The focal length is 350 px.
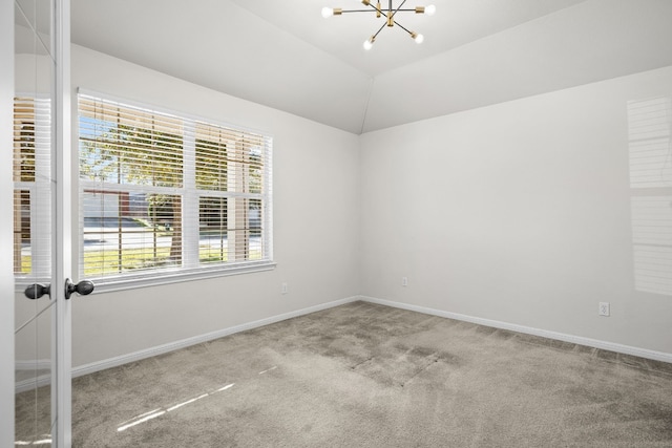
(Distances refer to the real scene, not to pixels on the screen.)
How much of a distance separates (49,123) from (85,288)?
56 centimetres

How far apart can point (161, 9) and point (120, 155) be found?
1187mm

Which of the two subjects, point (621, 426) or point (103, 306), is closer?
point (621, 426)

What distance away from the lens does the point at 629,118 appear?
313 centimetres

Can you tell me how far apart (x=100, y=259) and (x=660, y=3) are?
4747 millimetres

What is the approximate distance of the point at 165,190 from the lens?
3.15 meters

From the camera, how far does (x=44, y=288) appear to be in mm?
1017

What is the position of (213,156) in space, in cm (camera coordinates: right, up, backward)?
(-126, 69, -355)

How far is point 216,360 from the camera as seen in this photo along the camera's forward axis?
2.97 m

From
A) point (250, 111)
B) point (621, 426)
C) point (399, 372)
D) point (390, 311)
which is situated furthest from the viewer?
point (390, 311)

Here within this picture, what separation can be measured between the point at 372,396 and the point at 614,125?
10.6ft

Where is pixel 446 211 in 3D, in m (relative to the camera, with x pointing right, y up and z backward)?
(1.38, 0.16, -4.31)

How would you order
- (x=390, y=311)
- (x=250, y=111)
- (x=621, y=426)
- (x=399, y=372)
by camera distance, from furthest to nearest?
(x=390, y=311) → (x=250, y=111) → (x=399, y=372) → (x=621, y=426)

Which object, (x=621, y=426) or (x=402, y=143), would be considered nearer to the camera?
(x=621, y=426)

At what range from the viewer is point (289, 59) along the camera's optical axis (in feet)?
11.3

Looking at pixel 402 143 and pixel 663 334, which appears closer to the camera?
pixel 663 334

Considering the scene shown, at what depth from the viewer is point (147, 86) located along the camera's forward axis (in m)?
3.01

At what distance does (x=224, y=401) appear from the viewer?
230cm

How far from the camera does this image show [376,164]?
198 inches

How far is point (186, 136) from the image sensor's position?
3.32 metres

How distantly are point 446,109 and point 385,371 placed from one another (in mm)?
3099

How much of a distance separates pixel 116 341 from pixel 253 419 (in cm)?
150

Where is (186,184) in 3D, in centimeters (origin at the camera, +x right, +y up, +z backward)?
(-144, 38, -332)
